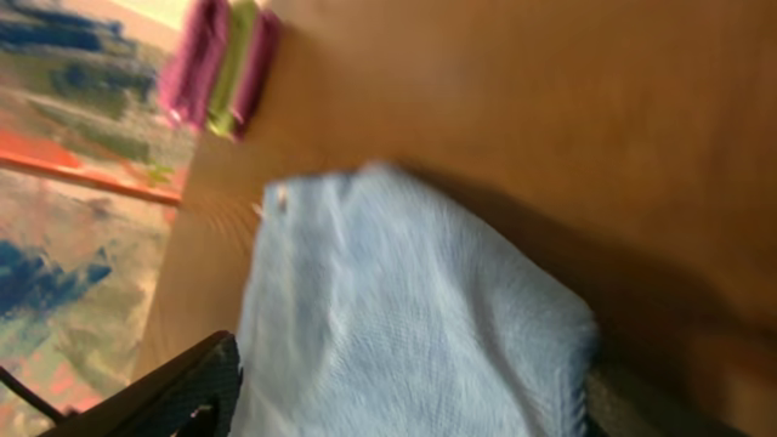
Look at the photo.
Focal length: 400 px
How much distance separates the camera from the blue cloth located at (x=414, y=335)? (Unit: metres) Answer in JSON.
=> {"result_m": 0.149}
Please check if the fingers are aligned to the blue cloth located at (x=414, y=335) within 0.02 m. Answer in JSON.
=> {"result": false}
